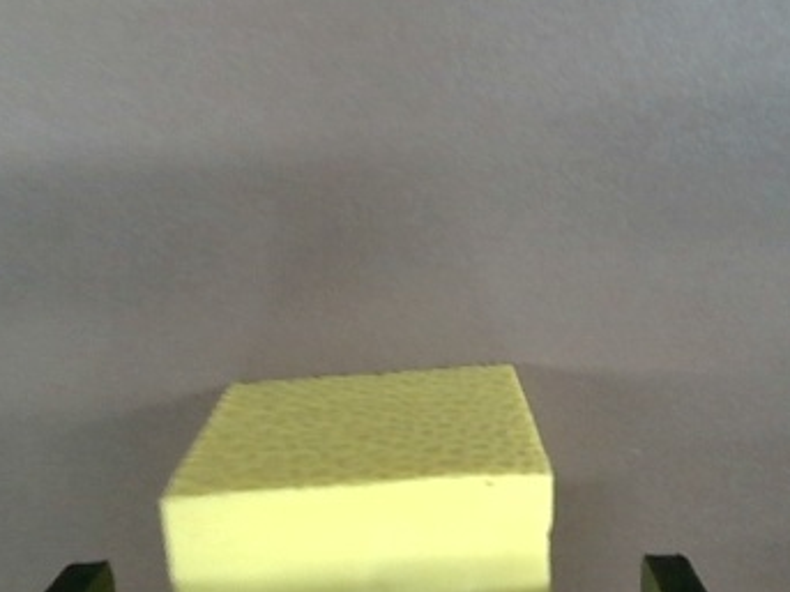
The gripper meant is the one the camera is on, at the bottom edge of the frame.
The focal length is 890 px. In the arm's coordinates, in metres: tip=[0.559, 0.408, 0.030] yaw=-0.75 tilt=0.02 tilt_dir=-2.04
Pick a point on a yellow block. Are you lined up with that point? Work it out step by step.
Yellow block: pixel (358, 521)
Spot straight below the gripper: (379, 574)
Offset right in the picture ≈ -0.001 m
Offset up in the picture ≈ 0.025 m
Picture right, in the arm's axes = (cos(yaw), sin(yaw)) = (cos(-0.75), sin(-0.75)) = (0.732, -0.682)
Picture up, in the arm's axes = (-sin(yaw), cos(yaw)) = (0.682, 0.732)
Move = offset right × picture right + offset up × picture up = -0.001 × (0.732, -0.682) + 0.025 × (0.682, 0.732) = (0.016, 0.019) m
Goal = tip + move = (0.559, 0.408) + (0.016, 0.019) = (0.575, 0.427) m
Distance to move = √(0.016² + 0.019²) = 0.025 m
Lined up (within 0.02 m)? 0.025 ≥ 0.02, so no
